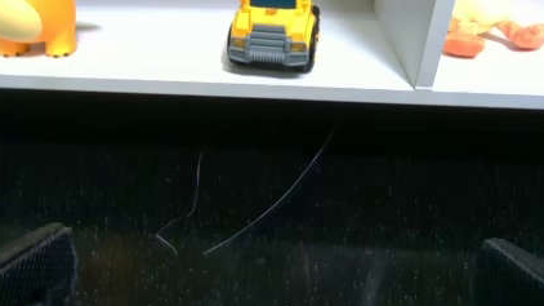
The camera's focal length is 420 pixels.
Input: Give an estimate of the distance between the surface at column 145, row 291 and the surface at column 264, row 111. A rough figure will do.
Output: In the real scene, the surface at column 145, row 291 and the surface at column 264, row 111 are separated by 232mm, point to point.
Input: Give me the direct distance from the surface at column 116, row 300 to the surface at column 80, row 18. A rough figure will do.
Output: In the real scene, the surface at column 116, row 300 and the surface at column 80, row 18 are separated by 267mm, point to point.
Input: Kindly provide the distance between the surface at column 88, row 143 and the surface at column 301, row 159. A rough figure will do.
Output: The estimated distance from the surface at column 301, row 159 to the surface at column 88, row 143 is 200mm.
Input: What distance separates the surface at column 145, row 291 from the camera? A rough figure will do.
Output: The estimated depth of the surface at column 145, row 291 from the camera is 264mm.
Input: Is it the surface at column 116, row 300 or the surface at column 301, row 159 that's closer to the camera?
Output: Checking the surface at column 116, row 300 against the surface at column 301, row 159, the one with less depth is the surface at column 116, row 300.
